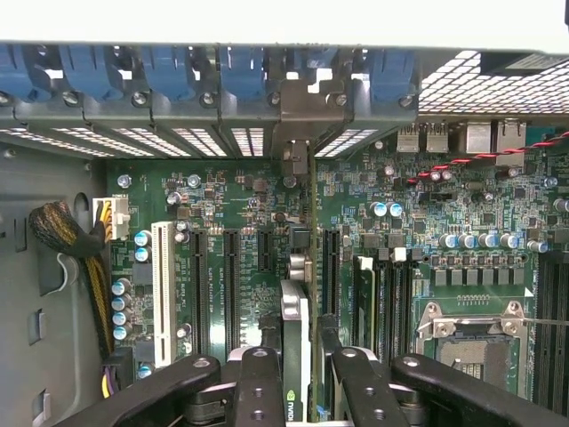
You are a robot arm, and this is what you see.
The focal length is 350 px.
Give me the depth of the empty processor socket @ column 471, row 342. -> Around 22.6 cm
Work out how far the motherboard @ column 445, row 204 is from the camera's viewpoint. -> Around 22.3 cm
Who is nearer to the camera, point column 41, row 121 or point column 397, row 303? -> Point column 41, row 121
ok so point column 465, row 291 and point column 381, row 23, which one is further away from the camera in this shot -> Point column 465, row 291
